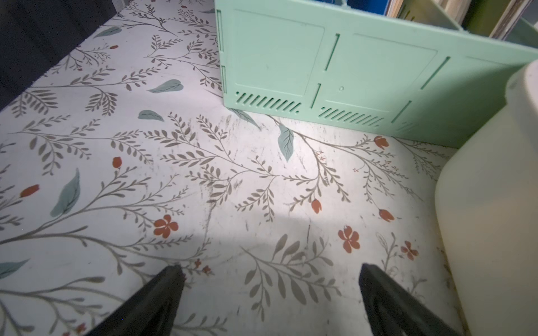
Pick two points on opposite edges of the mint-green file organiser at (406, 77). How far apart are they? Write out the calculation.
Actual size ≈ 9.0 cm
Opposite edges: (359, 129), (379, 15)
Size in pixels = √((379 - 359)² + (129 - 15)²) = 116 px
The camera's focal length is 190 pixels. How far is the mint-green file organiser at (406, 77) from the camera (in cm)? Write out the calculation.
Depth = focal length · actual size / size in pixels = 190 · 9.0 / 116 = 14.7 cm
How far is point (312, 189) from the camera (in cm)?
15.2
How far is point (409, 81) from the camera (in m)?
0.146
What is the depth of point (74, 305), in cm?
9.9
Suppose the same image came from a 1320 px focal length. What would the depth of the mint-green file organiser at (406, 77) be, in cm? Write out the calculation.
Depth = focal length · actual size / size in pixels = 1320 · 9.0 / 116 = 102.4 cm
